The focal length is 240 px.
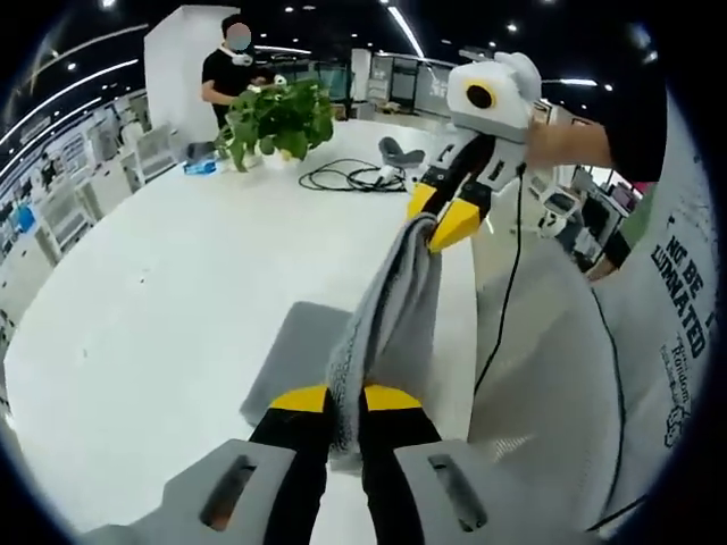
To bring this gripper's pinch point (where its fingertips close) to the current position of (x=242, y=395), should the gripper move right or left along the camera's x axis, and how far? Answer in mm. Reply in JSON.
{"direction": "left", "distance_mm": 132}

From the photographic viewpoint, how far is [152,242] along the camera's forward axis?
421 millimetres

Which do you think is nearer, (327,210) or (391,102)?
(327,210)

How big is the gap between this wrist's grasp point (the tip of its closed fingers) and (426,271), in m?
0.087

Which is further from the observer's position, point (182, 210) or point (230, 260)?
point (182, 210)

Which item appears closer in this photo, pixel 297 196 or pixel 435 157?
pixel 435 157

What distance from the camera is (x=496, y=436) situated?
0.205 meters

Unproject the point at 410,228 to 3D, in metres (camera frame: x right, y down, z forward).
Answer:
(0.040, -0.034, 0.170)

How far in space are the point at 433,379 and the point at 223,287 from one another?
34.3cm

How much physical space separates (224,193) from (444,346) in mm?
652

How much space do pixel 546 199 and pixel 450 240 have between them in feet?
7.309

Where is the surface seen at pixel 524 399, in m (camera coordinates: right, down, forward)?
(0.213, 0.155, 0.218)

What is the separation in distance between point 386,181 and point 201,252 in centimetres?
50.5

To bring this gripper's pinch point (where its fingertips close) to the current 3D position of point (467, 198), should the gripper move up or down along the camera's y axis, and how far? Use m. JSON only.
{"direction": "up", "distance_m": 0.111}

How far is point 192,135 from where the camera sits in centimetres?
187.2

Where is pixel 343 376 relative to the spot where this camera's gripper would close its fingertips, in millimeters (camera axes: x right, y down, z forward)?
(-3, -3, -18)

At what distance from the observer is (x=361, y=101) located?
2.654 m

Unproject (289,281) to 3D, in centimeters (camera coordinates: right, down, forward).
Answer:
(-10.5, 0.8, 37.5)

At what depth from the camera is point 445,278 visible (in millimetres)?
408

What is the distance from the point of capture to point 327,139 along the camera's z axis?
599 mm

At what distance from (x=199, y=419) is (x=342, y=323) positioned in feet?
0.772

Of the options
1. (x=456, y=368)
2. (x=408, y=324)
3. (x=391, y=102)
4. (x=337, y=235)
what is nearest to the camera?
(x=408, y=324)

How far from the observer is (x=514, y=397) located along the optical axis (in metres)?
0.228

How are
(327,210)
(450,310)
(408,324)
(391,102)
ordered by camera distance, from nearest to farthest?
1. (408,324)
2. (450,310)
3. (327,210)
4. (391,102)

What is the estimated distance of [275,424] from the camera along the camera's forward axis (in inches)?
2.73

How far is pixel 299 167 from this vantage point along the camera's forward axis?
71.6 centimetres

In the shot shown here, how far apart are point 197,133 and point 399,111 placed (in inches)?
208.34
